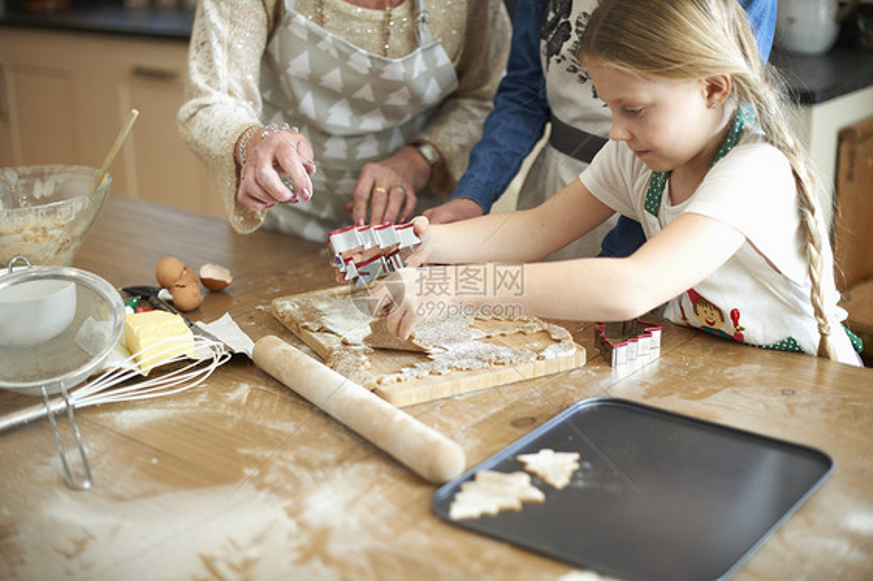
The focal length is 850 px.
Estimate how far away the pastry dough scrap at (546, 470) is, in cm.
77.4
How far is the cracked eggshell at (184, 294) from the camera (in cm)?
118.9
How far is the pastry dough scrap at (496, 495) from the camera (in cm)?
72.9
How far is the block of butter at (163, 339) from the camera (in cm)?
98.9
